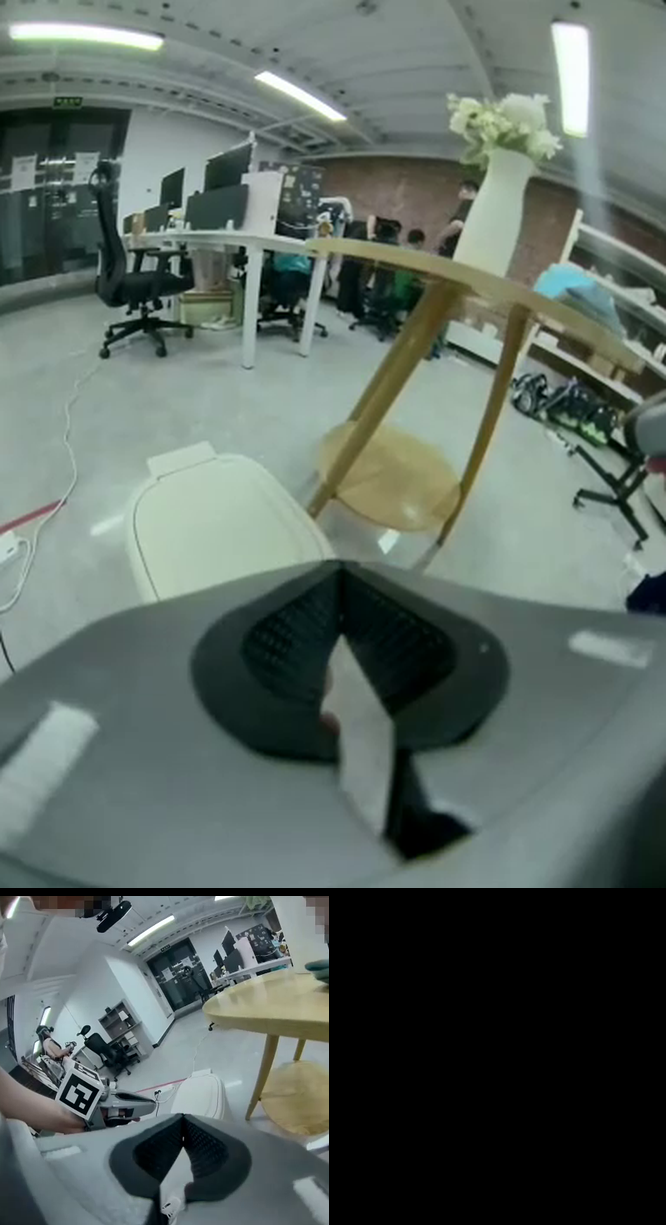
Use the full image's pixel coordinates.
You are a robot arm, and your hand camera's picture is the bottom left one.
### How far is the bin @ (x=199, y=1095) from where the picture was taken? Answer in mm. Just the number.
435

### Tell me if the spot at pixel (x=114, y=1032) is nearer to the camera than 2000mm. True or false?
False

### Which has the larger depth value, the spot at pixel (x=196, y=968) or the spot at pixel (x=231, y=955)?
spot at pixel (x=196, y=968)

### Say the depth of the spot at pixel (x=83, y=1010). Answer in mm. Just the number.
2692

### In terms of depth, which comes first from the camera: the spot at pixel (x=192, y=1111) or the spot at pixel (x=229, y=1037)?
spot at pixel (x=192, y=1111)

